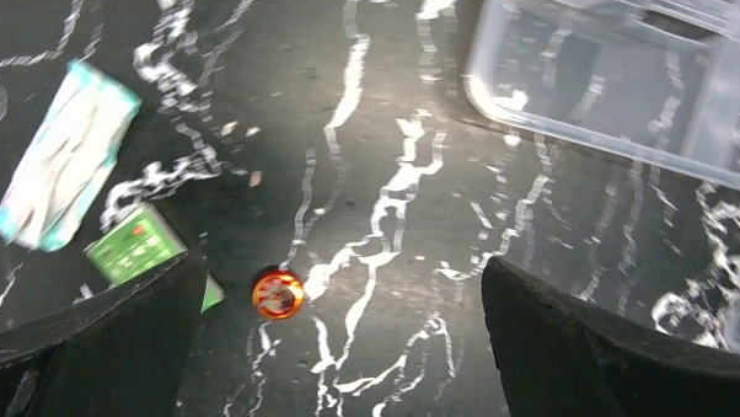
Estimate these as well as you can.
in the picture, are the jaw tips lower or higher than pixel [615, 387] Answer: higher
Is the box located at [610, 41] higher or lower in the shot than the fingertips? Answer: higher
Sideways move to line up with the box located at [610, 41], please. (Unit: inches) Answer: right 5.7 in
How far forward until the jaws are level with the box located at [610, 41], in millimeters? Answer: 157 mm
